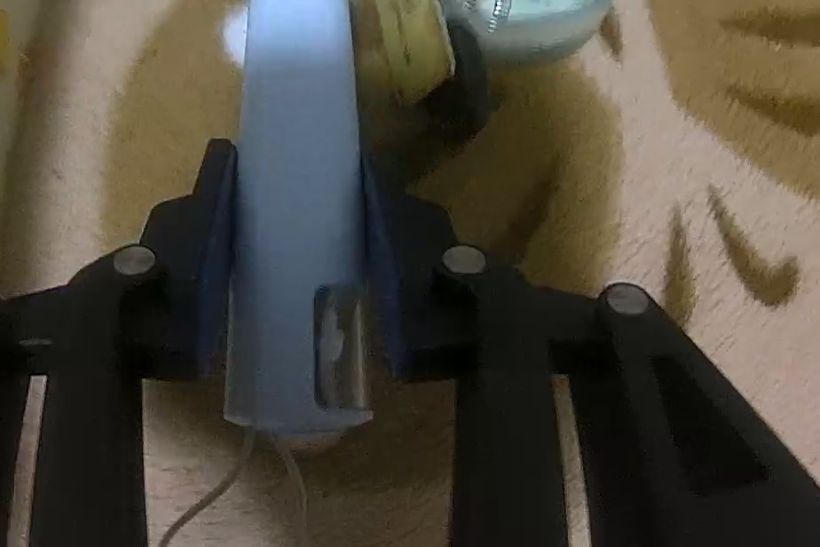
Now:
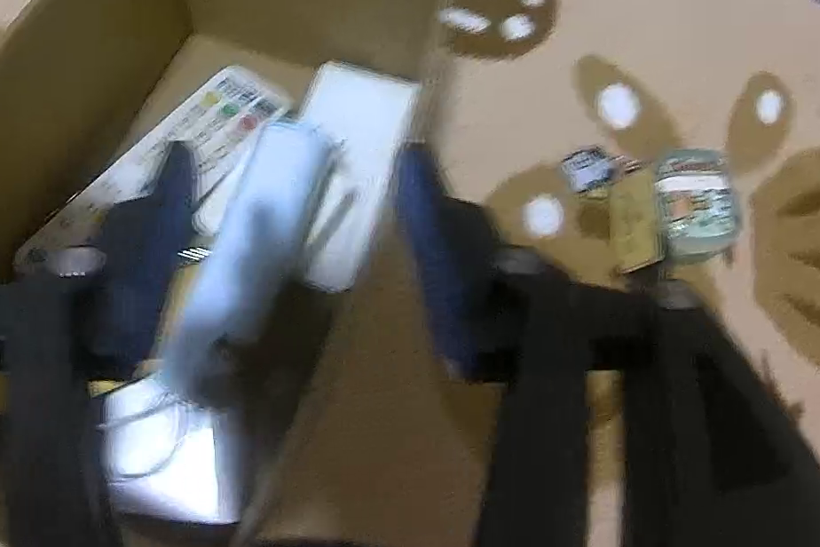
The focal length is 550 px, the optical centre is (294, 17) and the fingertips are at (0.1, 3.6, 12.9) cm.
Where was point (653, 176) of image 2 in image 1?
out of view
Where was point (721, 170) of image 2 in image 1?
out of view
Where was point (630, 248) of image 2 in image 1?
[409, 56]
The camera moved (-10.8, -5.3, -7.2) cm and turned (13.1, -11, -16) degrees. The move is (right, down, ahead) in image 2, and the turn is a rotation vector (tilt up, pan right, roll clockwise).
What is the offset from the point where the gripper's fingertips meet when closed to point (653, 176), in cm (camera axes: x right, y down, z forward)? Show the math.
Same point in image 1: out of view, so can't triangulate
Depth ≈ 22.1 cm
Right of the camera ≈ 17.8 cm
Down from the camera ≈ 7.9 cm
Offset = (right, down, depth) − fingertips = (17.8, 7.9, 22.1) − (0.1, 3.6, 12.9) = (17.7, 4.3, 9.2) cm
Would closing now pinch that exact spot? no
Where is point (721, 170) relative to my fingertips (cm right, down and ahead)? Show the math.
Same point in image 1: out of view, so can't triangulate
Depth ≈ 21.1 cm
Right of the camera ≈ 22.0 cm
Down from the camera ≈ 7.9 cm
Offset = (right, down, depth) − fingertips = (22.0, 7.9, 21.1) − (0.1, 3.6, 12.9) = (21.9, 4.3, 8.2) cm
Would closing now pinch that exact spot? no
